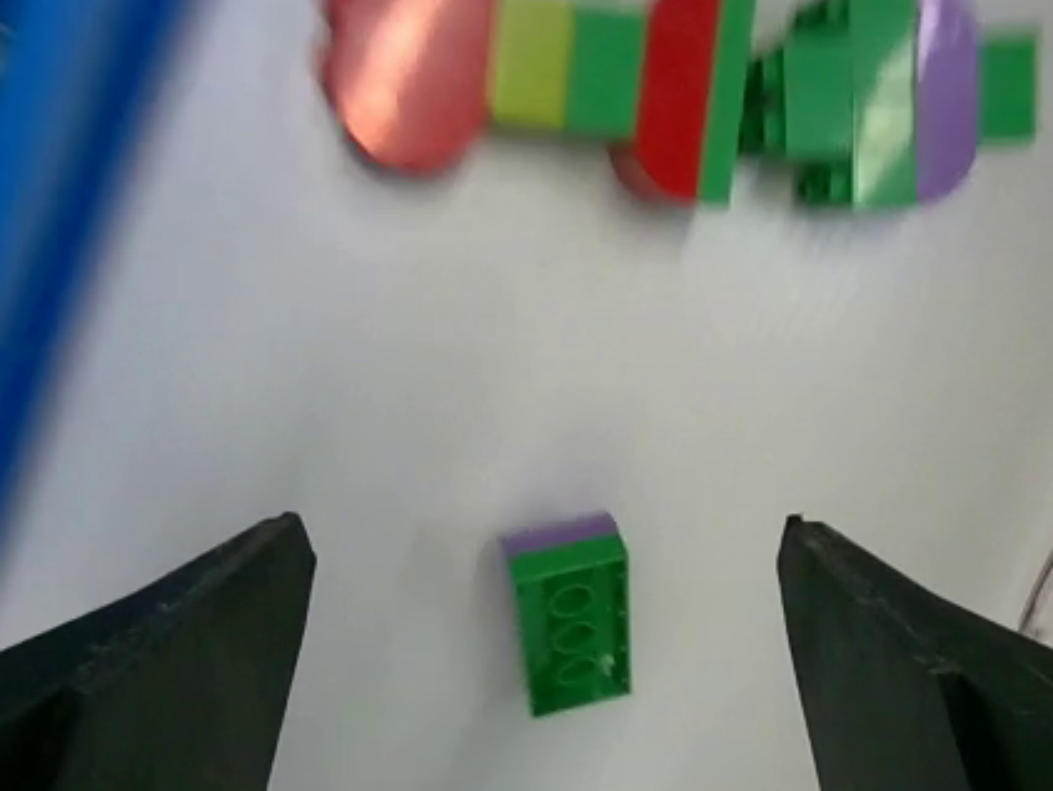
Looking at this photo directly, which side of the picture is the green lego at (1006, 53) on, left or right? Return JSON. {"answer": "right"}
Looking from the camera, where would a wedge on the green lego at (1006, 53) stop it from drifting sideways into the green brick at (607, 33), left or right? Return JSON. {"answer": "left"}
